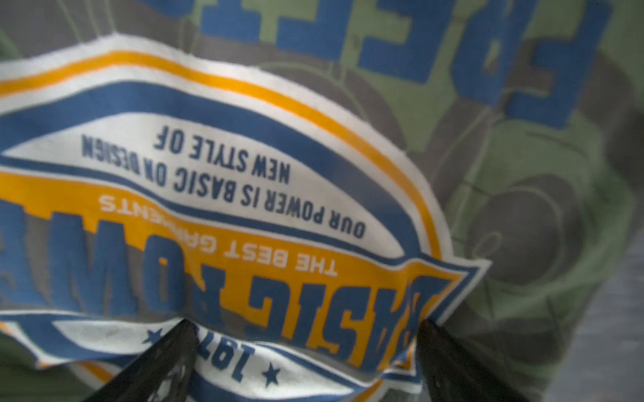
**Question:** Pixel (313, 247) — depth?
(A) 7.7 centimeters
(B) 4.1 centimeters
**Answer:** A

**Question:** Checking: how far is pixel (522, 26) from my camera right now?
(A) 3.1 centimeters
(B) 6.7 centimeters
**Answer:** B

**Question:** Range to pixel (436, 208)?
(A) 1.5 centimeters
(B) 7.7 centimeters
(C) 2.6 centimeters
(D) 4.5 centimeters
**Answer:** B

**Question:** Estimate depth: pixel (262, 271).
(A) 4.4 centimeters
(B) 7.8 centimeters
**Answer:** B

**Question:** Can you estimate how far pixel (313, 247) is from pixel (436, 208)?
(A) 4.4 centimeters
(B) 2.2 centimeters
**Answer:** A

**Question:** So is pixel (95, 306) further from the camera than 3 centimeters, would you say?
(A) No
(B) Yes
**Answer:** B

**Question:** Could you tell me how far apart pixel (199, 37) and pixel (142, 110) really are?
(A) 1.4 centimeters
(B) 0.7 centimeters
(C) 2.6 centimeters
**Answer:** C

